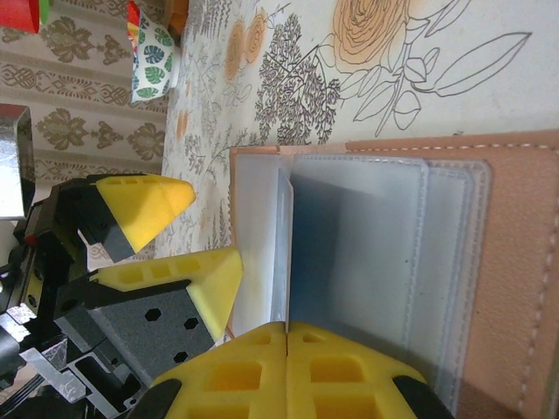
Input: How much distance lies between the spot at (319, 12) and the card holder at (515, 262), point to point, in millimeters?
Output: 114 millimeters
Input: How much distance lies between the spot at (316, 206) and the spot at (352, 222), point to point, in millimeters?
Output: 20 millimeters
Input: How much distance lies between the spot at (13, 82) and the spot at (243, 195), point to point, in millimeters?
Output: 559 millimeters
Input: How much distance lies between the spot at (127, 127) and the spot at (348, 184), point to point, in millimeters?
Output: 598 millimeters
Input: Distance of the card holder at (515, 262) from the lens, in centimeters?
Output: 5.8 centimeters
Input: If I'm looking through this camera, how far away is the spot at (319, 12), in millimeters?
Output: 130 millimeters
